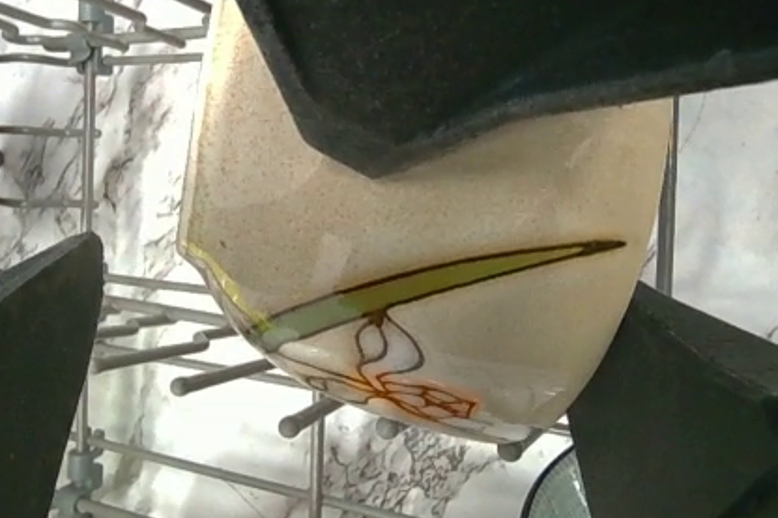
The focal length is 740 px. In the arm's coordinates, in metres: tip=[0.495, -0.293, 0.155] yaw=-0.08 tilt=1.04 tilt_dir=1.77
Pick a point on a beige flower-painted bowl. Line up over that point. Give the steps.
Beige flower-painted bowl: at (449, 294)
Spot straight below the gripper: (320, 255)
Error right in the image ≈ 0.039 m
Error up in the image ≈ -0.005 m
Image right, in the arm's axes = (cos(yaw), sin(yaw)) = (cos(-0.08), sin(-0.08)) = (0.997, -0.080)
Image up, in the arm's axes = (-sin(yaw), cos(yaw)) = (0.080, 0.997)
Move = error right · image right + error up · image up = 0.039 · (0.997, -0.080) + (-0.005) · (0.080, 0.997) = (0.038, -0.008) m
Goal = tip + move = (0.495, -0.293) + (0.038, -0.008) = (0.533, -0.301) m
Distance to move = √(0.038² + (-0.008)²) = 0.039 m
Lined up before moving (within 0.02 m)? 0.039 ≥ 0.02, so no
